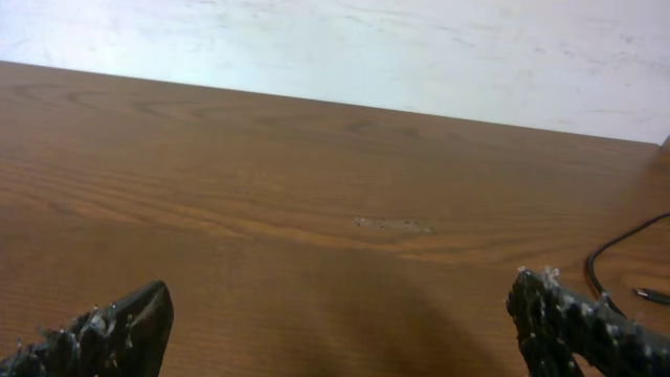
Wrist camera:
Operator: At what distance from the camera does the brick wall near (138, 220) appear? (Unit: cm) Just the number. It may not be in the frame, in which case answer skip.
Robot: skip
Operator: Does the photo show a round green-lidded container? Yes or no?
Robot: no
